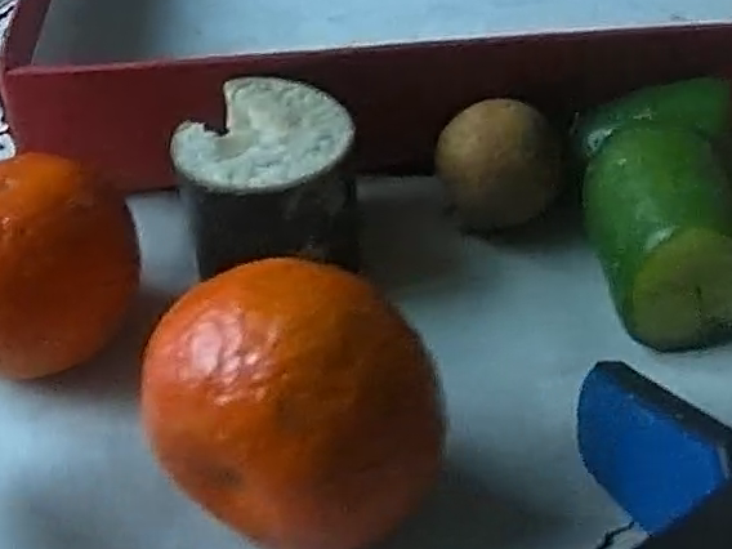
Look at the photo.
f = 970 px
(1) Between the brown round fruit at [503, 152] and the orange at [288, 385], which is tinier in actual size?
Solution: brown round fruit
(2) For the brown round fruit at [503, 152], the stationary target, which direction must the orange at [288, 385] be moved horizontally in the image?
Solution: right
(3) Destination is the brown round fruit at [503, 152]. Moving the orange at [288, 385] there: closer to the camera or farther from the camera?
Solution: farther
(4) Which way, up or down in the image, would the orange at [288, 385] have to slide to end up at the brown round fruit at [503, 152]?
Solution: up
